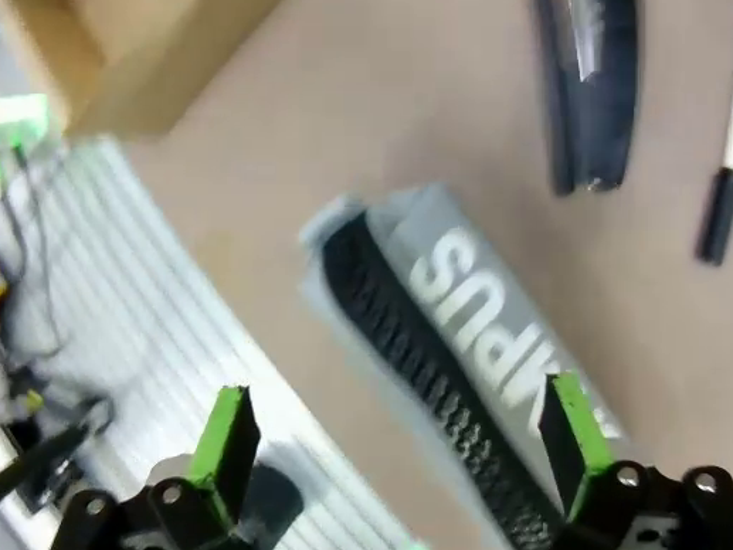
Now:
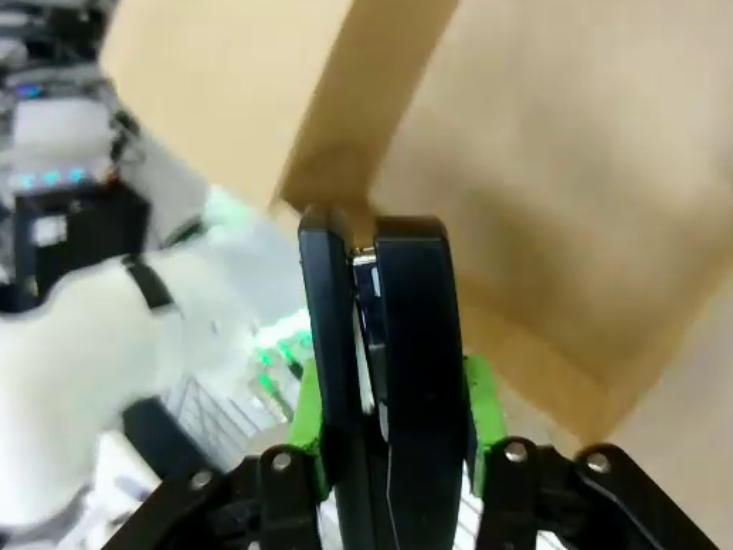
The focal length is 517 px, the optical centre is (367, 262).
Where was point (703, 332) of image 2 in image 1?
[233, 102]
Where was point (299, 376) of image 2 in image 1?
[23, 166]
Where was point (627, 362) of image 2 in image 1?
[172, 117]
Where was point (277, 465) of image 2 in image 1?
on the gripper
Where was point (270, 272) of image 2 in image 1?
[17, 65]
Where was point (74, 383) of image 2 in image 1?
out of view
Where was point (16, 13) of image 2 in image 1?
out of view
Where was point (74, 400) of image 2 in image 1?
out of view
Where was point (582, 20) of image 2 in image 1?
out of view
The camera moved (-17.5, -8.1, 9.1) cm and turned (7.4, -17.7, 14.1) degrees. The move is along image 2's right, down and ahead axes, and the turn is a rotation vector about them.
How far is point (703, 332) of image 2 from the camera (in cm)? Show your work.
In image 1: (233, 102)
Lens distortion: too large to triangulate
Estimated depth ~ 22.4 cm
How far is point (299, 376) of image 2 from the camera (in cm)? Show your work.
In image 1: (23, 166)
Lens distortion: too large to triangulate
Estimated depth ~ 52.2 cm
